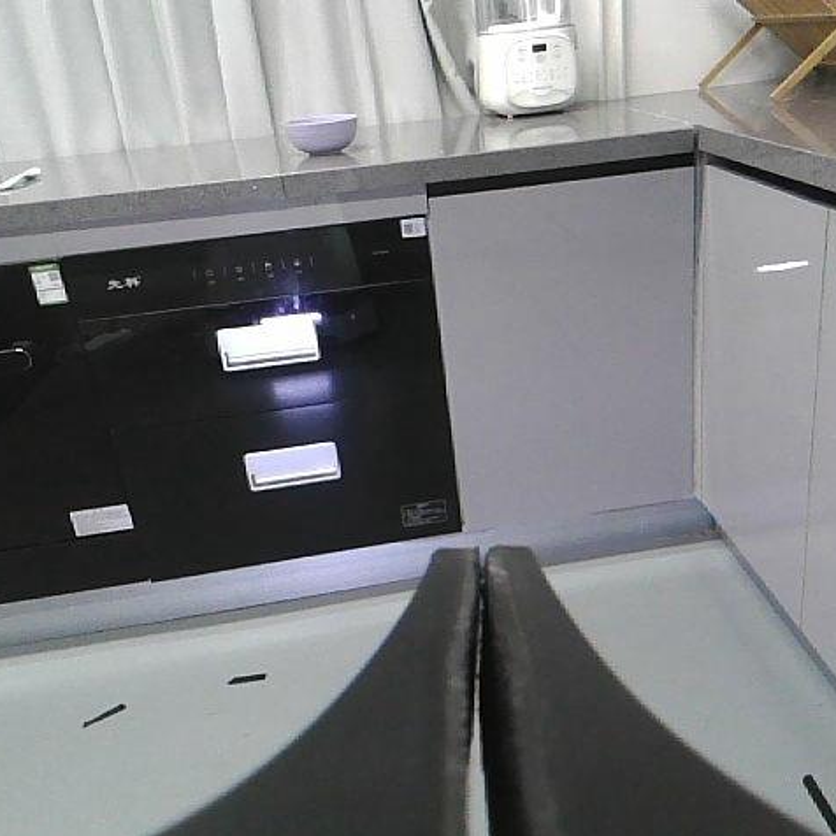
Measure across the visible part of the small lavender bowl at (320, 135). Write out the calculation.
Physical size ≈ 11.8 cm
Opposite edges: (287, 135), (355, 135)
Apparent size = 355 - 287 = 68 px
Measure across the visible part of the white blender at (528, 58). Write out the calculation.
Physical size ≈ 21.3 cm
Opposite edges: (476, 58), (576, 58)
Apparent size = 576 - 476 = 100 px
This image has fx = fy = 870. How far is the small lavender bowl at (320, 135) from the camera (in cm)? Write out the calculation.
Depth = focal length * physical size / apparent size = 870 * 11.8 / 68 = 151.0 cm
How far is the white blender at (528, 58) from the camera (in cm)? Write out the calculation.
Depth = focal length * physical size / apparent size = 870 * 21.3 / 100 = 185.3 cm
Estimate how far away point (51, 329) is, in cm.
143.8
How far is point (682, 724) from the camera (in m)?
1.333
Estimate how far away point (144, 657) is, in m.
1.624
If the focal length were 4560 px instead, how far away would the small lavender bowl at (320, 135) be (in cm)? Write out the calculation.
Depth = focal length * physical size / apparent size = 4560 * 11.8 / 68 = 791.3 cm
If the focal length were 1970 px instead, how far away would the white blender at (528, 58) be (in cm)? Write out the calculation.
Depth = focal length * physical size / apparent size = 1970 * 21.3 / 100 = 419.6 cm
